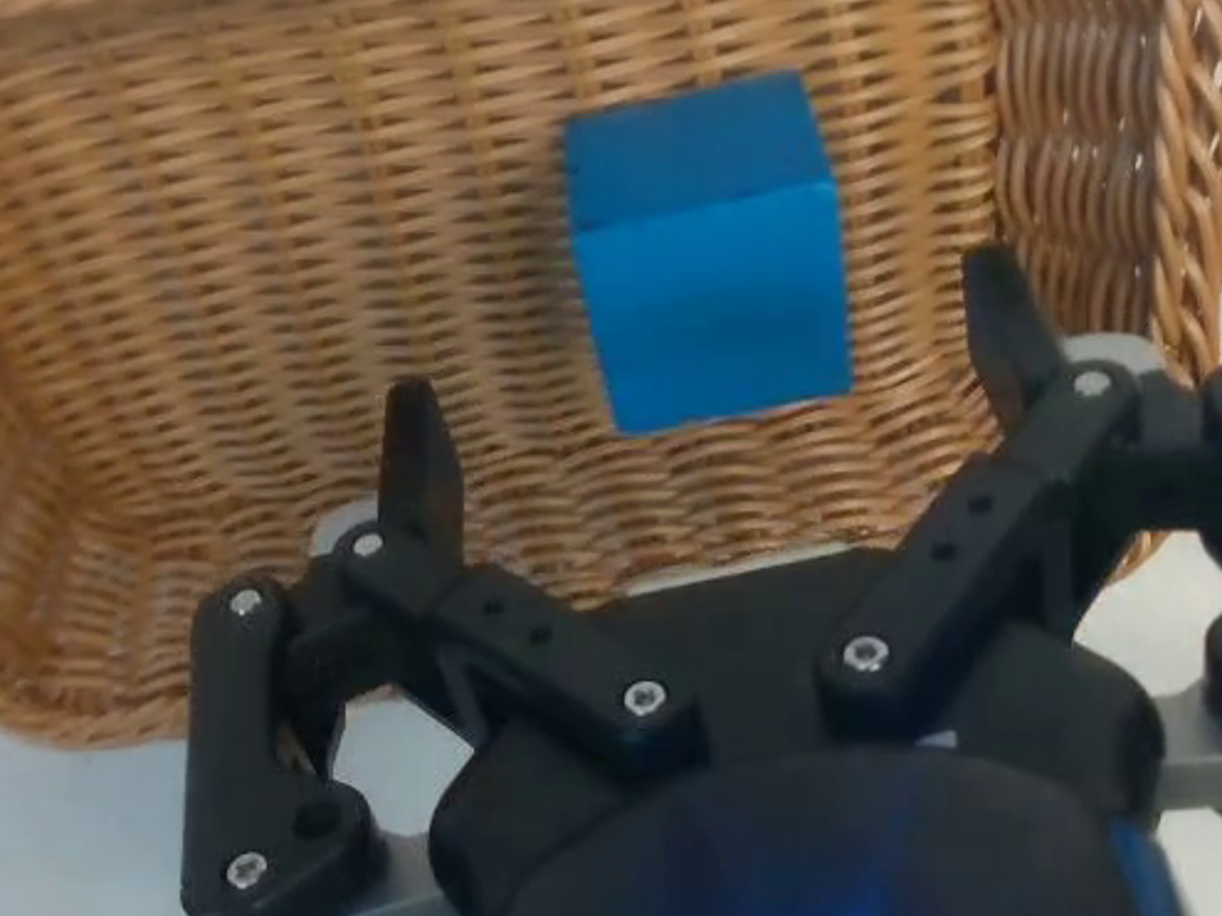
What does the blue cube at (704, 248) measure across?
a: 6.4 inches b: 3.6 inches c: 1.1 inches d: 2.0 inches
d
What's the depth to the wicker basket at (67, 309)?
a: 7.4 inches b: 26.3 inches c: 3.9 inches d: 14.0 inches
d
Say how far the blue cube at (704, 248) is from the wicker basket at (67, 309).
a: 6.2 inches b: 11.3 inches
a
